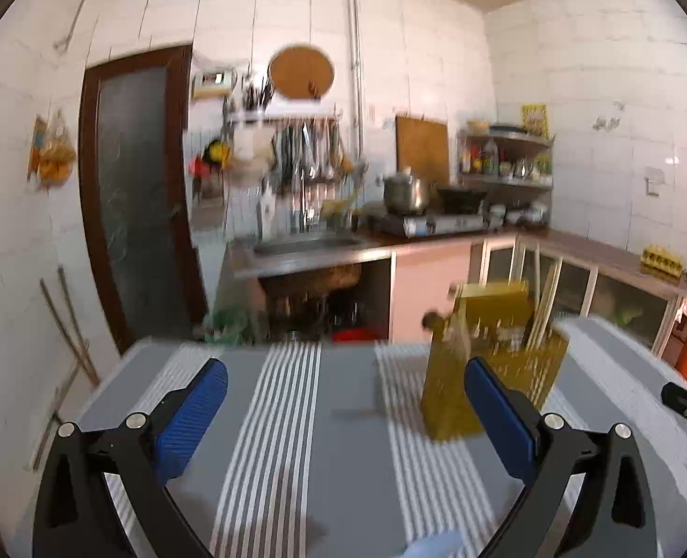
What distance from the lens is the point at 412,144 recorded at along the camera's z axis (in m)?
1.65

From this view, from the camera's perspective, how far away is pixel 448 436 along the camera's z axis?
282mm

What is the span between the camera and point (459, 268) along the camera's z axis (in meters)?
1.43

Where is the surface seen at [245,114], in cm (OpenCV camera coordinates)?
(-47.1, -78.9, 117.1)

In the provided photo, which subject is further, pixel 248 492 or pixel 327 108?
pixel 327 108

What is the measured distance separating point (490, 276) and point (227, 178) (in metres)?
1.51

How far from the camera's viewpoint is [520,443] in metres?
0.06

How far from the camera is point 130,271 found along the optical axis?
1256mm

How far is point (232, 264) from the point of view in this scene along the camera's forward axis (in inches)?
39.52

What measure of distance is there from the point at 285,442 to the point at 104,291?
5.090 ft

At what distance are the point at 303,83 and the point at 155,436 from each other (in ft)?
5.42

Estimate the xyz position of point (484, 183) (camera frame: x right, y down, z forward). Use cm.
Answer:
(108.5, -73.7, 195.2)

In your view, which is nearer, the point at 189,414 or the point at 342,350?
the point at 189,414

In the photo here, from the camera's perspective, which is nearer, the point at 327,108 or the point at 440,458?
the point at 440,458

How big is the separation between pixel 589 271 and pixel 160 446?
5.437ft

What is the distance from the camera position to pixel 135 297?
1302 mm

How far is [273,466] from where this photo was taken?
0.26 metres

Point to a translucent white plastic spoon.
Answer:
[419,553]

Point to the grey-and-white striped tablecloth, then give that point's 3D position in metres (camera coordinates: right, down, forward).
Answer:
[298, 404], at (-0.060, 0.164, 0.352)
